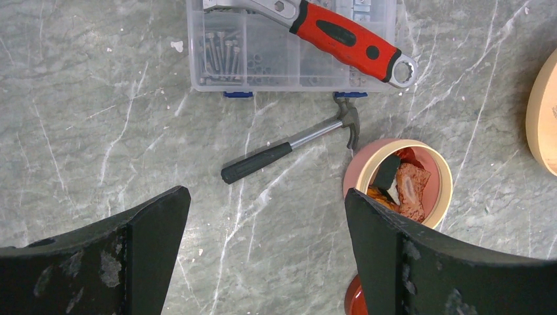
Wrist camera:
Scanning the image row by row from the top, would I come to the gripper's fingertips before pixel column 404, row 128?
No.
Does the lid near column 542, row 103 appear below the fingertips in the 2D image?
No.
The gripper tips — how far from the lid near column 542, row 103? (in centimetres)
Around 39.6 cm.
